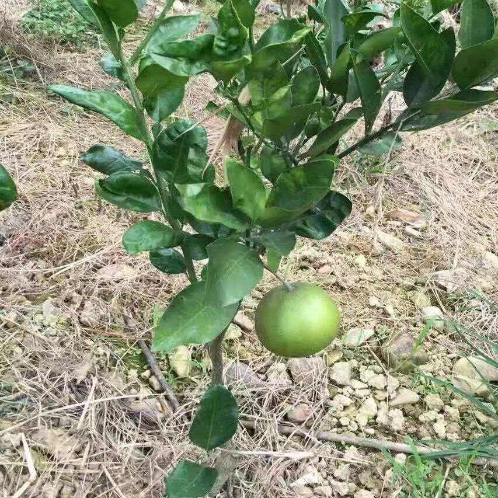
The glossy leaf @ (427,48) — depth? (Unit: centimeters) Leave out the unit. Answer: 71.3
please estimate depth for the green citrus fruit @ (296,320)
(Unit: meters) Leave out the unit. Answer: 0.805
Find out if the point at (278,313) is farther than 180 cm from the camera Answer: No
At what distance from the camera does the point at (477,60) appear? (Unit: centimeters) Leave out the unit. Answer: 70.8
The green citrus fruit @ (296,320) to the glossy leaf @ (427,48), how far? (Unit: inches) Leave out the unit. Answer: 10.3
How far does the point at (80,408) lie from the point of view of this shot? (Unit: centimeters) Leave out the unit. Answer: 108.1
